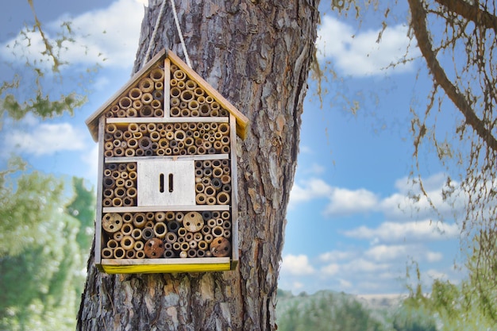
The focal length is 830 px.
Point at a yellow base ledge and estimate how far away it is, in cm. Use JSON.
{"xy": [165, 265], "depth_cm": 148.3}
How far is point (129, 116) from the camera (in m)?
1.558
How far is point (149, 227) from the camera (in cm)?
150.3
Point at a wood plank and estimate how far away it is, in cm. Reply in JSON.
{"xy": [234, 191], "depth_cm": 152.3}
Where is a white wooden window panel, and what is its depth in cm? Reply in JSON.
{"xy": [166, 182], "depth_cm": 151.4}
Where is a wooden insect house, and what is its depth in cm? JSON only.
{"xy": [166, 174], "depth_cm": 152.0}
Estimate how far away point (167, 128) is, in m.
1.552
